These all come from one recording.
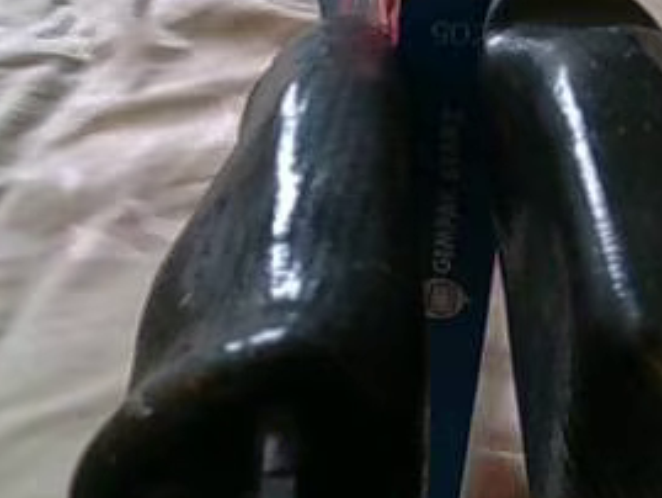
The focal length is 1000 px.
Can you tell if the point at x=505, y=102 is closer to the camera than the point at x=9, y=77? Yes
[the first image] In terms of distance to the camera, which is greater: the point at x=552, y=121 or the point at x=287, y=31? The point at x=287, y=31
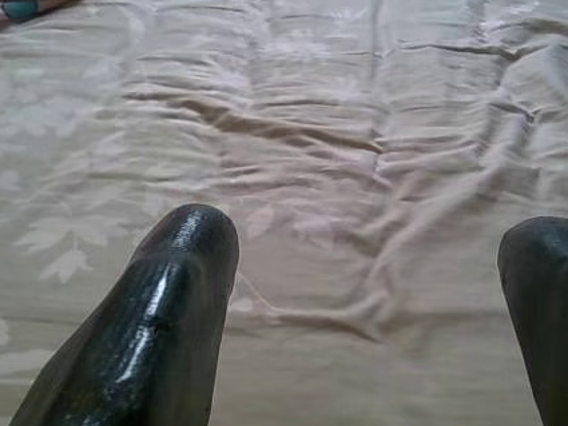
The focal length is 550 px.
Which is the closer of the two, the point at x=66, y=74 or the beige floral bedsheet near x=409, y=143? The beige floral bedsheet near x=409, y=143
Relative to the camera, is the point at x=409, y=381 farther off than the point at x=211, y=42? No
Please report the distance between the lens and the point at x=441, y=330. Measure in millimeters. About 332 mm
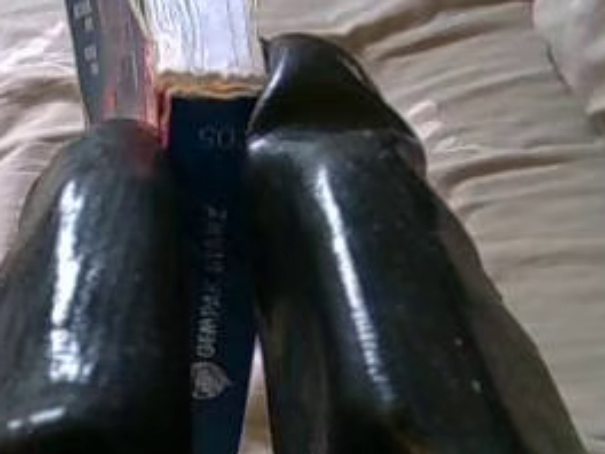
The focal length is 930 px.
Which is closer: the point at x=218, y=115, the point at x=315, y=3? The point at x=218, y=115
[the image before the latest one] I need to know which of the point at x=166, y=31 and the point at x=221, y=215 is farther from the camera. The point at x=166, y=31
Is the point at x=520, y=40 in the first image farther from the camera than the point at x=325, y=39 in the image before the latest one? No
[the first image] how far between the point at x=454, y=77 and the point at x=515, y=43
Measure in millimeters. About 12 mm
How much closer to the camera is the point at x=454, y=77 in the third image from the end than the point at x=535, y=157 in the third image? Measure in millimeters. 483 mm
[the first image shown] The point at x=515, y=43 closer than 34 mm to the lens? No
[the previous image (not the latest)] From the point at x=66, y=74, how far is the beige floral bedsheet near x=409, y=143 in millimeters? About 367 mm
